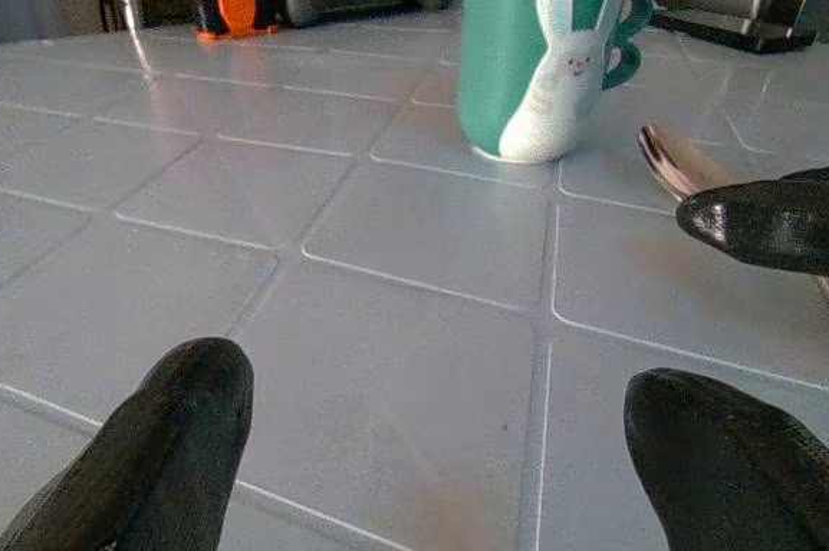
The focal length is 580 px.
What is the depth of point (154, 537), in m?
0.06
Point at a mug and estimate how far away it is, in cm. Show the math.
Location: (535, 72)
Edges: (459, 81), (607, 81)
Size in the image = 607 − 459 = 148 px
Real size ≈ 7.5 cm
Distance = focal length × real size ÷ size in the image = 580 × 7.5 ÷ 148 = 29.4 cm
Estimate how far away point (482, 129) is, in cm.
30.7
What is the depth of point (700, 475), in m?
0.08
